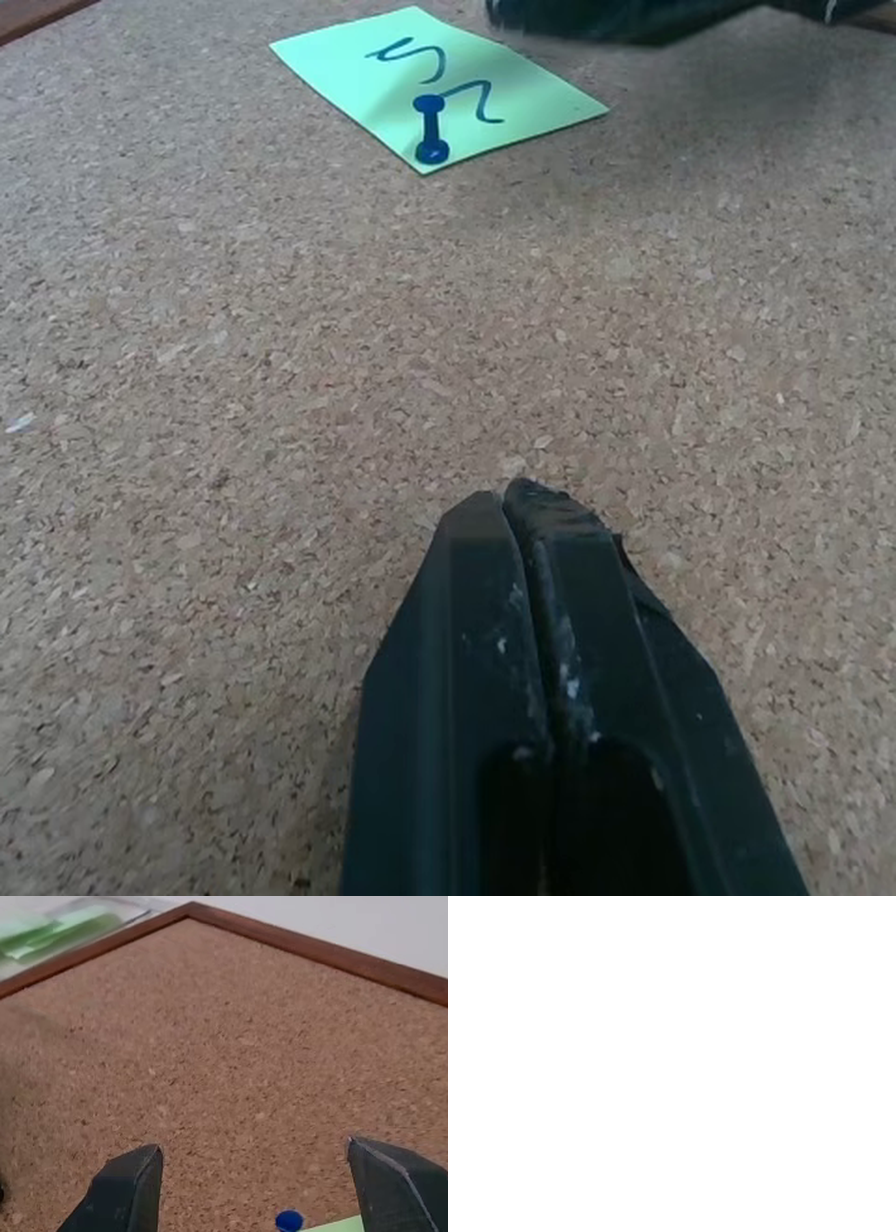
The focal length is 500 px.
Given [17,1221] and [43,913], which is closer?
[17,1221]

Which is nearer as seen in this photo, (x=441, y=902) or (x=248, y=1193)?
(x=248, y=1193)

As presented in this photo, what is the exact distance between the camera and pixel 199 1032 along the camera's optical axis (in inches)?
8.64

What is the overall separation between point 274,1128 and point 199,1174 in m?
0.03

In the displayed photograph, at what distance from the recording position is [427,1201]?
0.240ft

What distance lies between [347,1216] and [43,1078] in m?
0.14

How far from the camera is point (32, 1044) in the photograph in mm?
232

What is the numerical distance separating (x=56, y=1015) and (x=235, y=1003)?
92mm

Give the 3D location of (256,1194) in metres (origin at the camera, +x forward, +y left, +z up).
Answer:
(0.144, -0.009, -0.038)

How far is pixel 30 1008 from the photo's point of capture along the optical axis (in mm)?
263

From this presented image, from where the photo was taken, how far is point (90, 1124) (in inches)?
7.03

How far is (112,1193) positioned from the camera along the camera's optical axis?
7.6 centimetres

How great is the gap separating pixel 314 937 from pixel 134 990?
4.04 inches

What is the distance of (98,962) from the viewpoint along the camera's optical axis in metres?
0.30

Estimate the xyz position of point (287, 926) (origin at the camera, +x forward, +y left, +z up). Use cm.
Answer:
(31.9, -3.9, 8.6)

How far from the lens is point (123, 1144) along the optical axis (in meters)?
0.17

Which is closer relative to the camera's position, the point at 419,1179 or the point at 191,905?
the point at 419,1179

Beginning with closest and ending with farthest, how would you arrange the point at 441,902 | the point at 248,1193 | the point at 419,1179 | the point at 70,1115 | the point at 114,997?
the point at 419,1179
the point at 248,1193
the point at 70,1115
the point at 114,997
the point at 441,902

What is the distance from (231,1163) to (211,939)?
0.18 meters

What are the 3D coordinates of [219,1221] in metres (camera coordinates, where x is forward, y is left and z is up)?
(0.137, 0.001, -0.045)

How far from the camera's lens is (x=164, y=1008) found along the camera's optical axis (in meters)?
0.24

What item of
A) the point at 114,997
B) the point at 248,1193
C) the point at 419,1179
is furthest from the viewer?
the point at 114,997

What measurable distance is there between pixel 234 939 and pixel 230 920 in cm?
2.5
